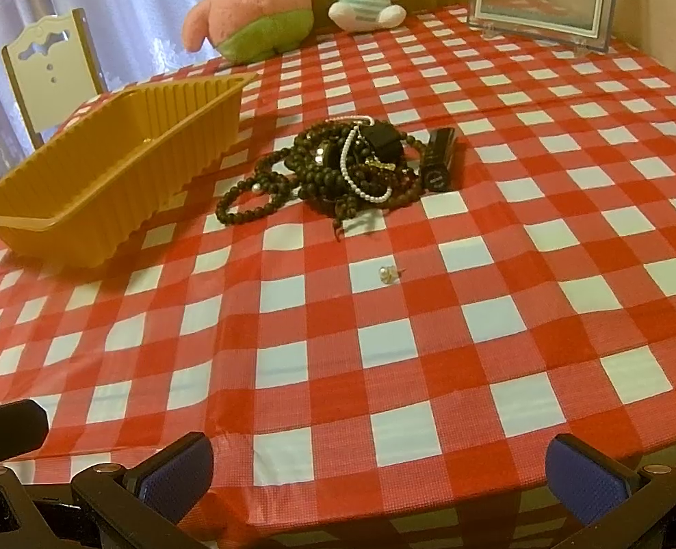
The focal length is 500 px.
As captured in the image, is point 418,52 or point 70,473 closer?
point 70,473

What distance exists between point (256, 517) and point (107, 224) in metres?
0.27

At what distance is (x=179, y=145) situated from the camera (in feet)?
1.38

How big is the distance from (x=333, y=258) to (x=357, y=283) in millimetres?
31

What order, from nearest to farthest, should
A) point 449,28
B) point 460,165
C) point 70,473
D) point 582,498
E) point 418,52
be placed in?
point 582,498 < point 70,473 < point 460,165 < point 418,52 < point 449,28

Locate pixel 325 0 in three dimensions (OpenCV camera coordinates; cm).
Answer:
(-2.7, -43.0, 72.0)

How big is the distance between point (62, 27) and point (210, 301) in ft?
5.35

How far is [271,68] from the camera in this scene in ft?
2.25

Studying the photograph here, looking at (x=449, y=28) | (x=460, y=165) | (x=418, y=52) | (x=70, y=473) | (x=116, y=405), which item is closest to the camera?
(x=70, y=473)

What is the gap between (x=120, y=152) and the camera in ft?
1.81

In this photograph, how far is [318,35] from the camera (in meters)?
0.76

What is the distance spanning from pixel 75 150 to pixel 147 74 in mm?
1287

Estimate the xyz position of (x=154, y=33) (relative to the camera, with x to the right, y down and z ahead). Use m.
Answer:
(-0.630, -0.822, 1.526)

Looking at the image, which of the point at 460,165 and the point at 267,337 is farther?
the point at 460,165

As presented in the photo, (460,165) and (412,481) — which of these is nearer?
(412,481)

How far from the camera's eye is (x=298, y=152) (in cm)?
37.3

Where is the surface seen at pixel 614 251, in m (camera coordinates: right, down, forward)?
(0.157, -0.015, 0.262)

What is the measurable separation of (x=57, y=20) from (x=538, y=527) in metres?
1.86

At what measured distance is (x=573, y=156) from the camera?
34.8 cm

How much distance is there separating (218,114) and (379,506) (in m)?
0.38

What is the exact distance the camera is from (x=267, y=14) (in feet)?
2.20

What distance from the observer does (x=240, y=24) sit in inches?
26.47

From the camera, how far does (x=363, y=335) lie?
0.850ft
